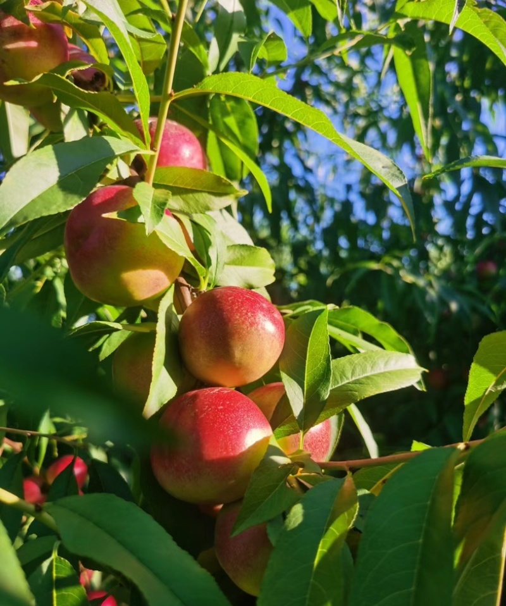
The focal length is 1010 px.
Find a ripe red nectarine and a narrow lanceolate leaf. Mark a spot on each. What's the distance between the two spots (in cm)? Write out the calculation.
Ripe red nectarine: pixel (116, 251), depth ≈ 54.2 cm
Narrow lanceolate leaf: pixel (308, 120), depth ≈ 53.4 cm
Gap across the image ≈ 12.3 cm
Depth gap = 54.2 - 53.4 = 0.8 cm
Straight-line distance = sqrt(gap across the image^2 + depth gap^2) = sqrt(12.3^2 + 0.8^2) = 12.3 cm
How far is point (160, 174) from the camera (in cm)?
57.0
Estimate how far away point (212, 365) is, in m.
0.541
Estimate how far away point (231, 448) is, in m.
0.504
